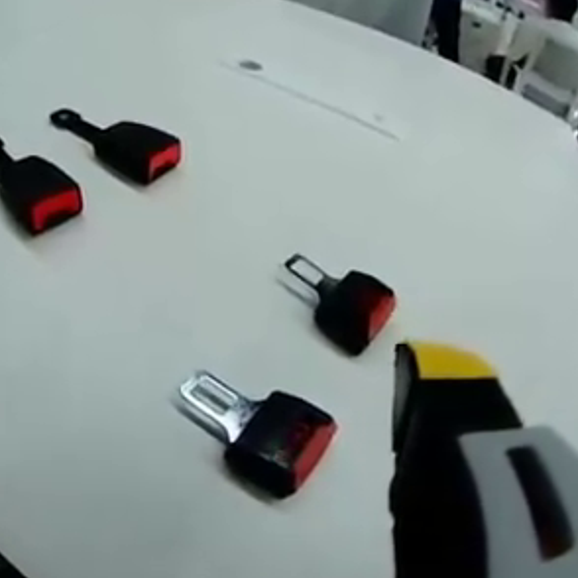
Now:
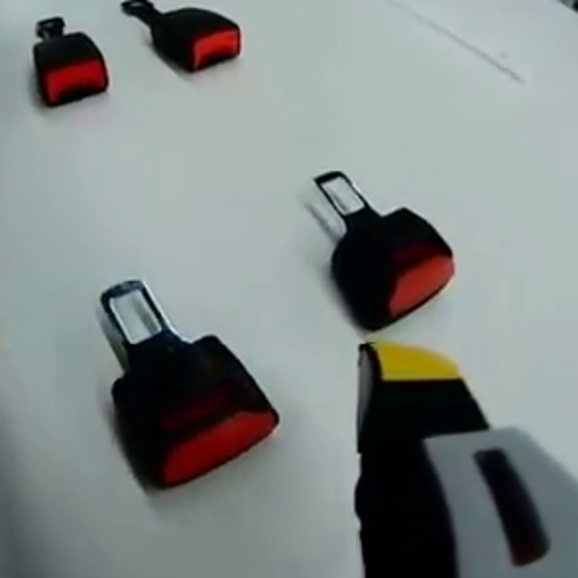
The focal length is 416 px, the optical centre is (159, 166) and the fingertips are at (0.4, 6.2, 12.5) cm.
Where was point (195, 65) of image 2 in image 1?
[149, 178]
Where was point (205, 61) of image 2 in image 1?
[156, 173]
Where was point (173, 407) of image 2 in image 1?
[276, 443]
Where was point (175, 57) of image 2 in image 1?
[127, 172]
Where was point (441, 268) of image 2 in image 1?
[388, 304]
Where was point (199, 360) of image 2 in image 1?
[277, 408]
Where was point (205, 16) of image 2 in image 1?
[144, 131]
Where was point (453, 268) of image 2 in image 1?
[394, 303]
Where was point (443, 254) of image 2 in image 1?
[386, 295]
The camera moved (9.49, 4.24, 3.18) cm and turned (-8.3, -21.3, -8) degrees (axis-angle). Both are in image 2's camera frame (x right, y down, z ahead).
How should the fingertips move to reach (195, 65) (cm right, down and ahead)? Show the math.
Match in image 1: (149, 178)
Lens distortion: small
Corrected for the turn = (149, 178) rotated by (8.3, 21.3, 8) degrees = (313, 126)
Disparity in x = 313 − 195 = 118 px
Pixels from centre = 313 − 159 = 154 px
Depth = (focal length × move right − pixels from centre × move ahead) ÷ disparity = (416 × 9.49 − 154 × 3.18) ÷ 118 = (3947.84 − 489.72) ÷ 118 = 3458.12 ÷ 118 = 29.3 cm
Right of the camera ≈ 2.6 cm
Down from the camera ≈ -7.3 cm
From the fingertips = (right, down, depth) − fingertips = (2.6, -7.3, 29.3) − (0.4, 6.2, 12.5) = (2.2, -13.5, 16.8) cm
Between the fingers? no
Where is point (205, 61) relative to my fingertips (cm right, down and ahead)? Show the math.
Match in image 1: (156, 173)
Lens distortion: small
Corrected for the turn = (156, 173) rotated by (8.3, 21.3, 8) degrees = (322, 121)
Disparity in x = 322 − 205 = 117 px
Pixels from centre = 322 − 159 = 163 px
Depth = (focal length × move right − pixels from centre × move ahead) ÷ disparity = (416 × 9.49 − 163 × 3.18) ÷ 117 = (3947.84 − 518.34) ÷ 117 = 3429.5 ÷ 117 = 29.3 cm
Right of the camera ≈ 3.3 cm
Down from the camera ≈ -7.6 cm
From the fingertips = (right, down, depth) − fingertips = (3.3, -7.6, 29.3) − (0.4, 6.2, 12.5) = (2.9, -13.8, 16.8) cm
Between the fingers? no
